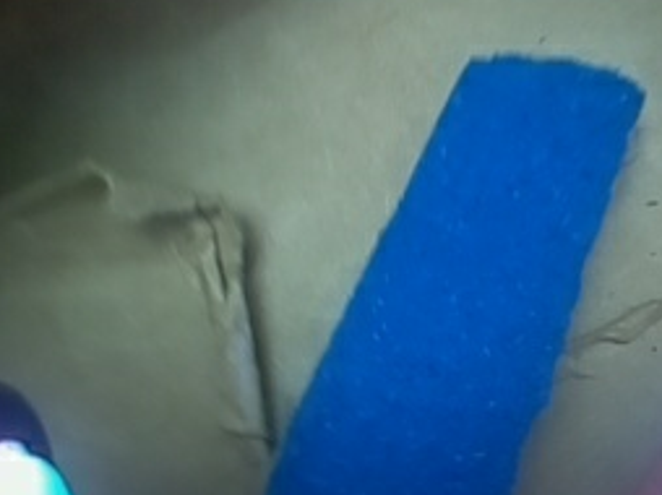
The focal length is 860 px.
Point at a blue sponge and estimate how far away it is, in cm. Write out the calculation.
Location: (423, 402)
Edge pixels: (367, 272), (561, 347)
Size in the image = sqrt((561 - 367)^2 + (347 - 272)^2) = 208 px
Physical size: about 2.7 cm
Depth = focal length * physical size / size in the image = 860 * 2.7 / 208 = 11.2 cm
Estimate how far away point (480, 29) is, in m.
0.140
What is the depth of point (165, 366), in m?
0.129
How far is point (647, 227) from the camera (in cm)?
13.2
